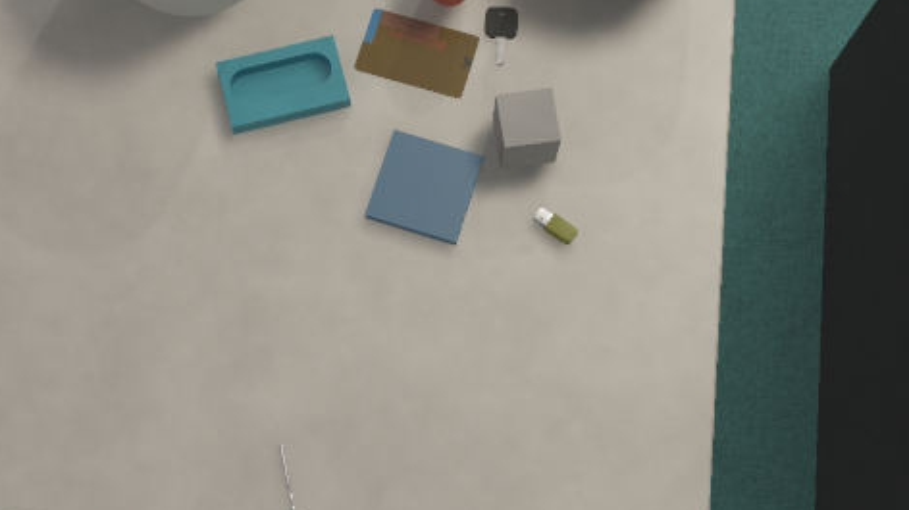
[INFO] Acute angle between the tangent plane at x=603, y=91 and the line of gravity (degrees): 90°
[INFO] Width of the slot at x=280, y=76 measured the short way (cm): 2.7 centimeters
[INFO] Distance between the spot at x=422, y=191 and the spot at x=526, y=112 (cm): 9.6 centimeters
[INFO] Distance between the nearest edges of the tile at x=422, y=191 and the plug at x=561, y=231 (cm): 4.9 centimeters
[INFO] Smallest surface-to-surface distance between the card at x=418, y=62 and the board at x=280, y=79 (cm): 1.0 centimeters
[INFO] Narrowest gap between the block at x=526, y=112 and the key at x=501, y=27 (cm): 4.2 centimeters
